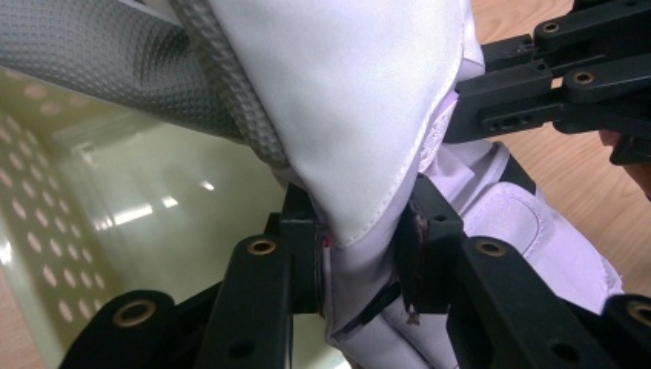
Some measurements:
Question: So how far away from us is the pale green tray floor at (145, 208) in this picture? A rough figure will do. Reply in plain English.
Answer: The camera sees the pale green tray floor at (145, 208) at a depth of 9 in.

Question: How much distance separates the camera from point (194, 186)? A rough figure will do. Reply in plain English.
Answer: The estimated depth of point (194, 186) from the camera is 10 in.

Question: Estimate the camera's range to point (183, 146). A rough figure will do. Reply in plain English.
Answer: The distance from the camera to point (183, 146) is 10 in.

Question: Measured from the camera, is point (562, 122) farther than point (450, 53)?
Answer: yes

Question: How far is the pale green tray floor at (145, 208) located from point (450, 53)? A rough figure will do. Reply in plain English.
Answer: In the real scene, the pale green tray floor at (145, 208) and point (450, 53) are separated by 9 in, point to point.

